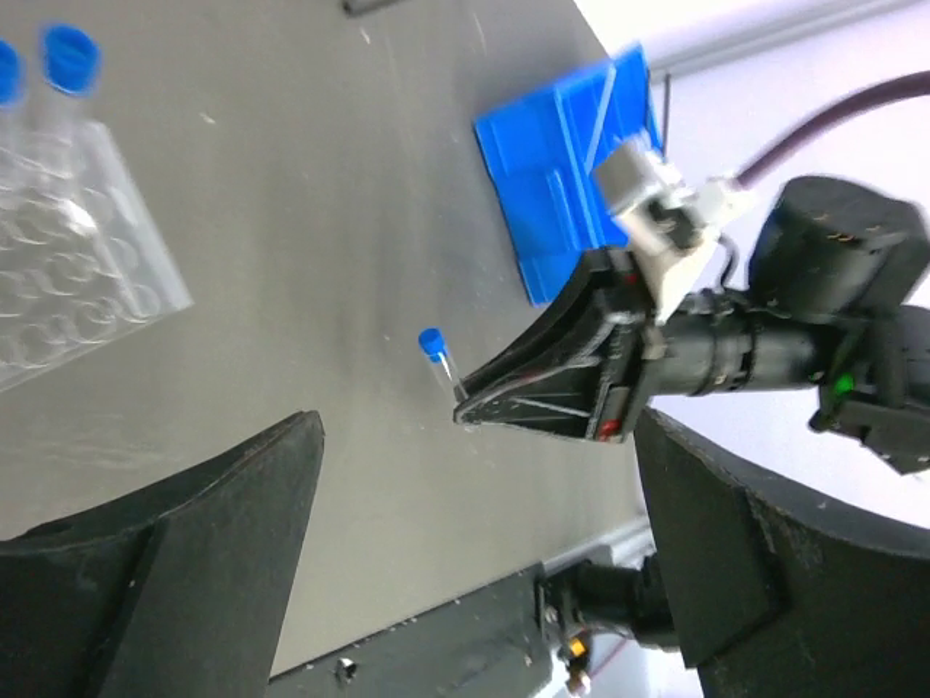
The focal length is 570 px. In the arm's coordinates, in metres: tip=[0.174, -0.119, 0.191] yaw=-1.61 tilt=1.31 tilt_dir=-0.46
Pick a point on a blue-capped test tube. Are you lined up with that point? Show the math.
Blue-capped test tube: pixel (451, 371)
Going straight down, the gripper lands at: (138, 441)
Gap right in the image ≈ 0.151 m
Gap up in the image ≈ 0.048 m
Image right, in the arm's axes = (cos(yaw), sin(yaw)) = (cos(-1.61), sin(-1.61)) = (-0.039, -0.999)
Image up, in the arm's axes = (-sin(yaw), cos(yaw)) = (0.999, -0.039)
Move = gap right × image right + gap up × image up = 0.151 × (-0.039, -0.999) + 0.048 × (0.999, -0.039) = (0.042, -0.153) m
New position = tip + move = (0.174, -0.119) + (0.042, -0.153) = (0.216, -0.272) m
Distance to move = √(0.042² + (-0.153)²) = 0.159 m
Lined up (within 0.02 m)? 0.159 ≥ 0.02, so no
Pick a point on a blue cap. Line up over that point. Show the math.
Blue cap: pixel (73, 54)
Going straight down, the gripper lands at: (138, 441)
Gap right in the image ≈ -0.075 m
Gap up in the image ≈ 0.099 m
Image right, in the arm's axes = (cos(yaw), sin(yaw)) = (cos(-1.61), sin(-1.61)) = (-0.039, -0.999)
Image up, in the arm's axes = (-sin(yaw), cos(yaw)) = (0.999, -0.039)
Move = gap right × image right + gap up × image up = -0.075 × (-0.039, -0.999) + 0.099 × (0.999, -0.039) = (0.102, 0.071) m
New position = tip + move = (0.174, -0.119) + (0.102, 0.071) = (0.276, -0.048) m
Distance to move = √(0.102² + 0.071²) = 0.124 m
Already lined up (within 0.02 m)? 0.124 ≥ 0.02, so no
